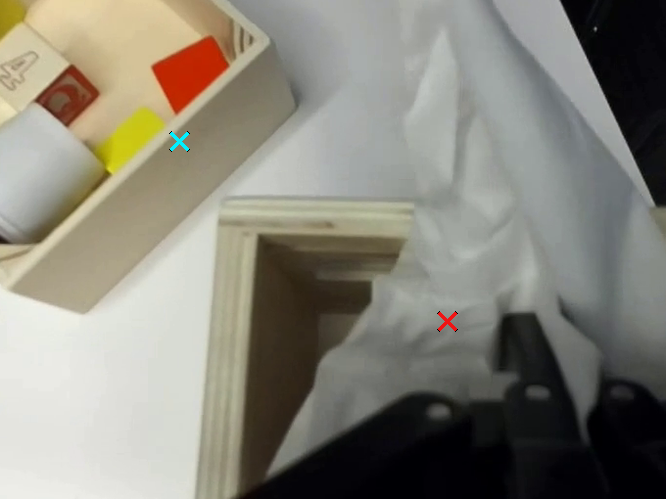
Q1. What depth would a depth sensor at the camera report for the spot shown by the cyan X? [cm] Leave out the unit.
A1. 28.0

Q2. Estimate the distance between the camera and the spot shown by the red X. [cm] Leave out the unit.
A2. 17.3

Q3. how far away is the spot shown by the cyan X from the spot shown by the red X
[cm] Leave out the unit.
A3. 14.9

